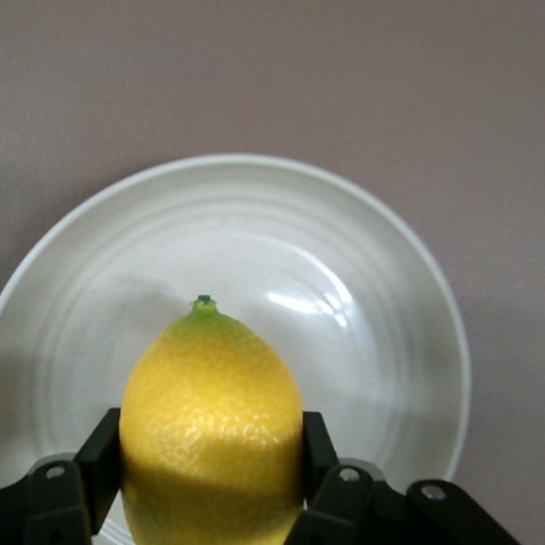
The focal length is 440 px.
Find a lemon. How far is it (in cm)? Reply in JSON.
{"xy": [211, 413], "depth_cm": 12.7}
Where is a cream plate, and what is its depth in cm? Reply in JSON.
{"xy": [300, 256], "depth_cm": 18.6}
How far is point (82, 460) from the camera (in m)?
0.12
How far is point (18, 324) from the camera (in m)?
0.16
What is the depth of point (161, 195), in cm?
16.7
